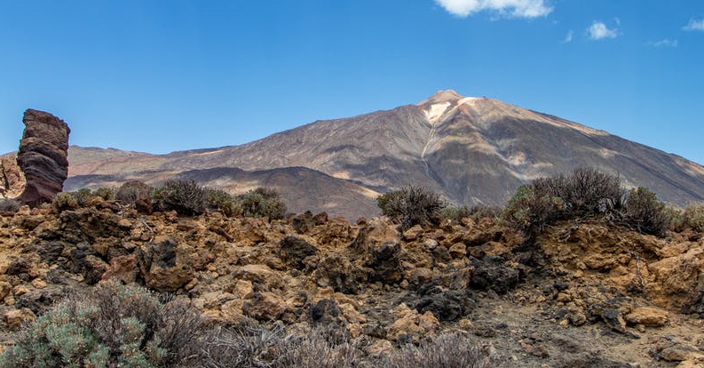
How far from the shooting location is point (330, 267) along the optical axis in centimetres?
633

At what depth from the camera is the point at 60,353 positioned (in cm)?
326

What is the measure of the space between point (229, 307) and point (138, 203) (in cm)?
413

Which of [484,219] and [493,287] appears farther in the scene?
[484,219]

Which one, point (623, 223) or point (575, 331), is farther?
point (623, 223)

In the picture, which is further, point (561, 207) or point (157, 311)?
point (561, 207)

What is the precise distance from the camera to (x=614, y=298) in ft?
17.7

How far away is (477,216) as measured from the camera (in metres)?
9.55

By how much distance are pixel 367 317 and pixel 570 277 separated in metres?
2.38

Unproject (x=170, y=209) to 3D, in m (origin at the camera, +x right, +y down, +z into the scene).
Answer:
(-3.01, 0.41, 8.70)

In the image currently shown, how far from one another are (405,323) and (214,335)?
1.80m

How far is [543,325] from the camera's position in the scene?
515cm

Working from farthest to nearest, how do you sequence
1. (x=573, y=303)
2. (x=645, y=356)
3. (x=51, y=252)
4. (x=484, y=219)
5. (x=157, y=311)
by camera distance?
(x=484, y=219), (x=51, y=252), (x=573, y=303), (x=645, y=356), (x=157, y=311)

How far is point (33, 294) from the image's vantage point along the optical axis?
17.4 feet

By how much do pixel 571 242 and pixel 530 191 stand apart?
4.11 ft

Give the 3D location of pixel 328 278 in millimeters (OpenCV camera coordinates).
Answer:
(-274, 1100, 6244)

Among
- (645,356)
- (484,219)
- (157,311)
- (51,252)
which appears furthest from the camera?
(484,219)

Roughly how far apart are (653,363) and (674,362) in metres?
0.14

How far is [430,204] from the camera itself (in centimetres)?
905

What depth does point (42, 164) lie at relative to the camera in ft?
57.4

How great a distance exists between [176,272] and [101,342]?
242cm

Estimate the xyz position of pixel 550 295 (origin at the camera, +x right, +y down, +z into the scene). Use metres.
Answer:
(2.11, 1.18, 5.73)

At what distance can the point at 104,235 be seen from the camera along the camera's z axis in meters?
7.12
